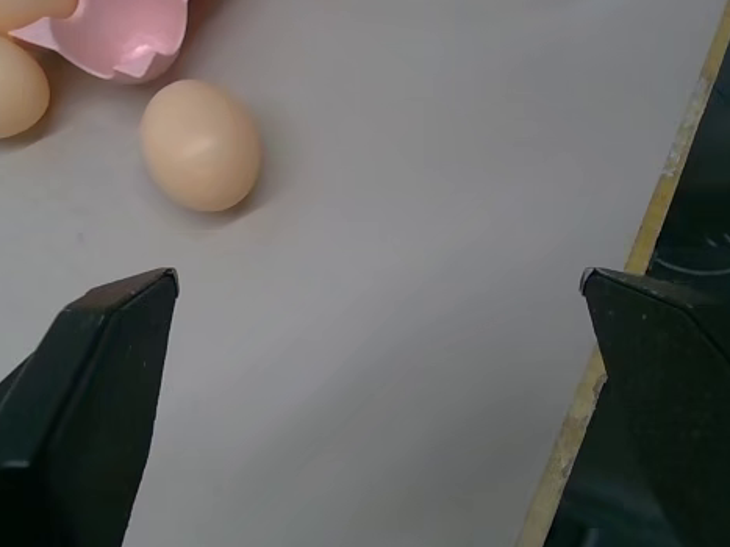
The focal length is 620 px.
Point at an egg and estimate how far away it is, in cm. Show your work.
Location: (200, 133)
Endpoints: (153, 98), (248, 193)
Size in pixels = sqrt((248 - 153)^2 + (193 - 98)^2) = 134 px
Physical size ≈ 4.4 cm
Depth = focal length * physical size / size in pixels = 620 * 4.4 / 134 = 20.4 cm
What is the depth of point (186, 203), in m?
0.205
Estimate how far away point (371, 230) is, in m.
0.211
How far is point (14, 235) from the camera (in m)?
0.222
